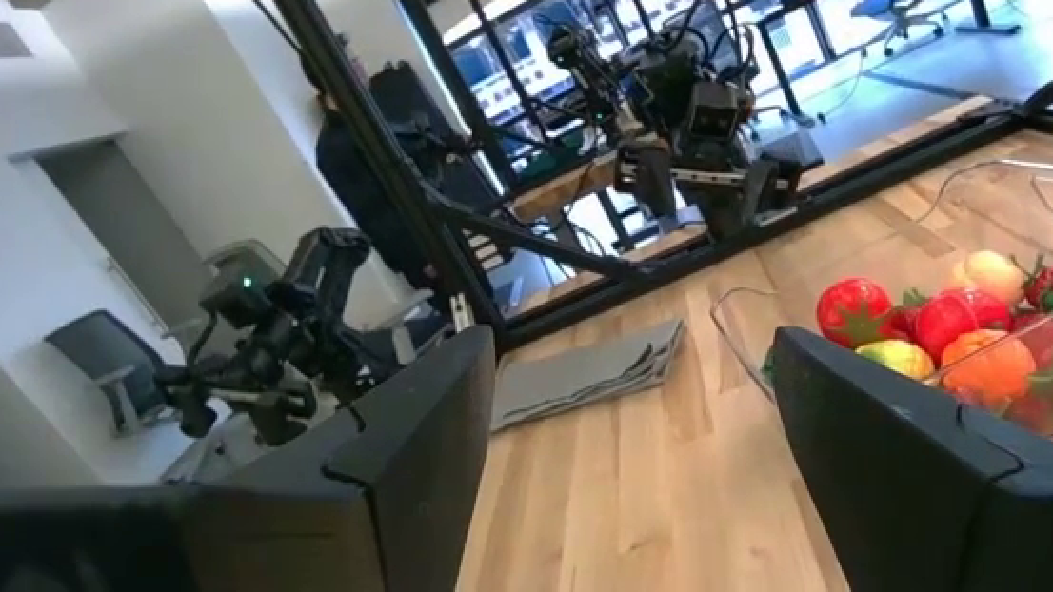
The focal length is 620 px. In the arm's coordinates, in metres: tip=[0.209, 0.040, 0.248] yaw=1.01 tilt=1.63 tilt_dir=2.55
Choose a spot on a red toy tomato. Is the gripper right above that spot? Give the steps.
Red toy tomato: pixel (857, 322)
Spot straight below the gripper: below the image
Gap right in the image ≈ 0.104 m
Gap up in the image ≈ 0.324 m
Image right, in the arm's axes = (cos(yaw), sin(yaw)) = (cos(1.01), sin(1.01)) = (0.532, 0.847)
Image up, in the arm's axes = (-sin(yaw), cos(yaw)) = (-0.847, 0.532)
Move = gap right · image right + gap up · image up = 0.104 · (0.532, 0.847) + 0.324 · (-0.847, 0.532) = (-0.219, 0.260) m
Target = tip + move = (0.209, 0.040) + (-0.219, 0.260) = (-0.010, 0.300) m
Distance to move = √((-0.219)² + 0.260²) = 0.340 m
Lined up (within 0.02 m)? 0.340 ≥ 0.02, so no
